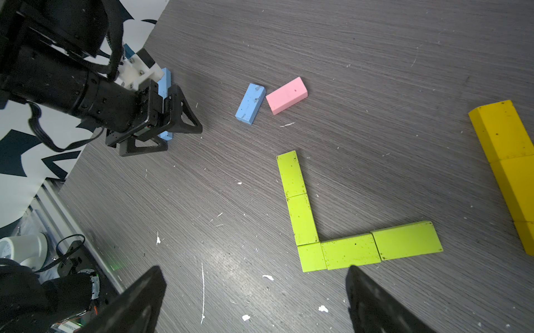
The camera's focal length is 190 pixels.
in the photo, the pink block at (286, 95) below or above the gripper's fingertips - above
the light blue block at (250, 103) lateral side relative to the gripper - left
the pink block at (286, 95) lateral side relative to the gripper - right
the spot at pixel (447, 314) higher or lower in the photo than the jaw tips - lower
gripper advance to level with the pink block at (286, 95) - 0.248 m
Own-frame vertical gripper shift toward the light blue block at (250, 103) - up
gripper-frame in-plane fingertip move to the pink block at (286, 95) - right: 0.041 m, up: 0.051 m
